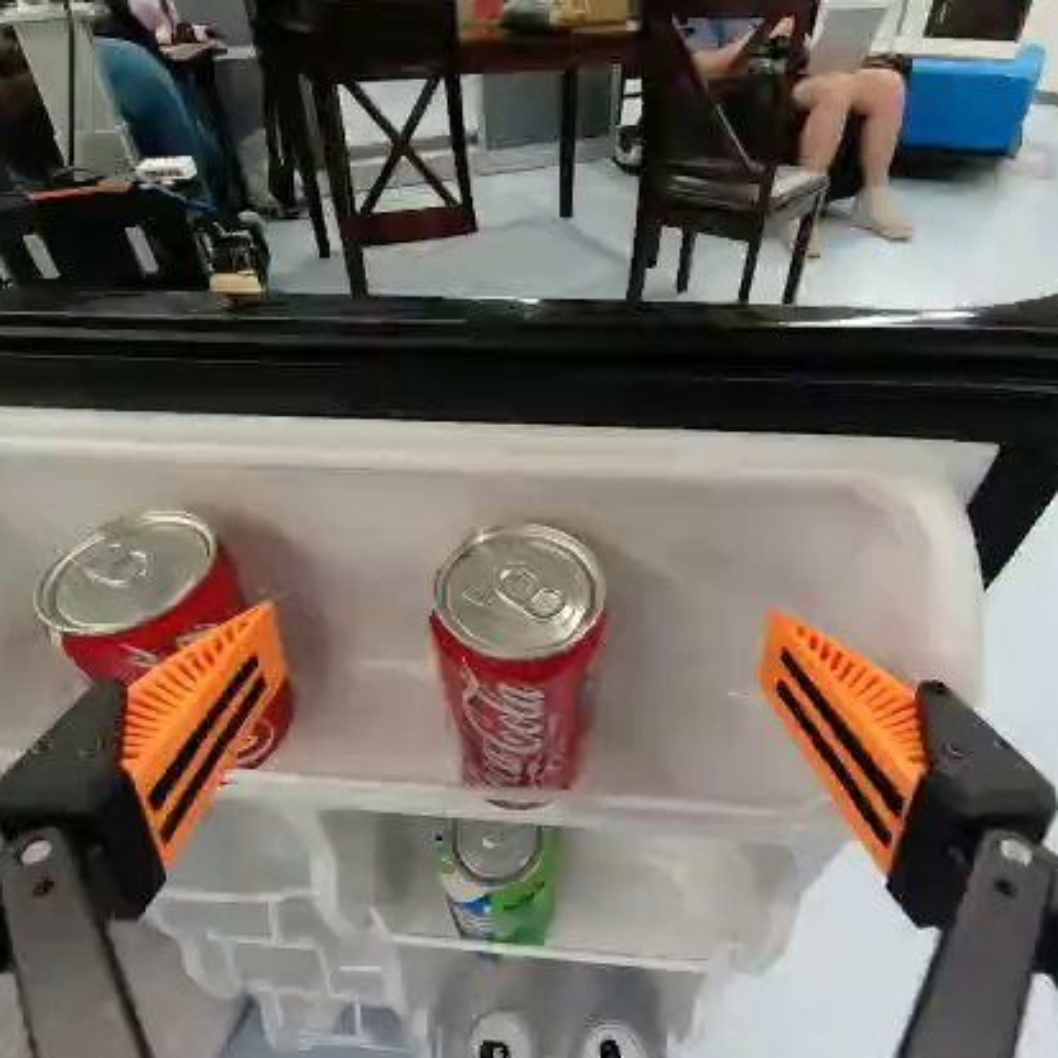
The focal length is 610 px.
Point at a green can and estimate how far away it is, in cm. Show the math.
Location: (499, 893)
Endpoints: (439, 878), (554, 887)
Apparent size = sqrt((554 - 439)^2 + (887 - 878)^2) = 115 px
True size ≈ 5.7 cm
Distance = focal length * true size / apparent size = 610 * 5.7 / 115 = 30.2 cm
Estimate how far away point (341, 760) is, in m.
0.245
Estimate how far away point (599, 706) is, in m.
0.251
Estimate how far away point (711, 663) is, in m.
0.242
